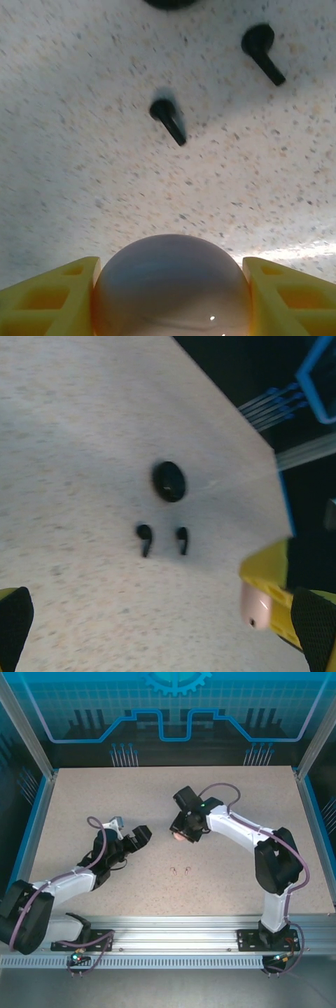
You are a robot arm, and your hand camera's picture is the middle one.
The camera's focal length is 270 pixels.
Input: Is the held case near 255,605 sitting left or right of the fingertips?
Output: right
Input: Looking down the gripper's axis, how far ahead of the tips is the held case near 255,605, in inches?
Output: 2.6 in
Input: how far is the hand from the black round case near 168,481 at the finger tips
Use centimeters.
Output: 22.2 cm
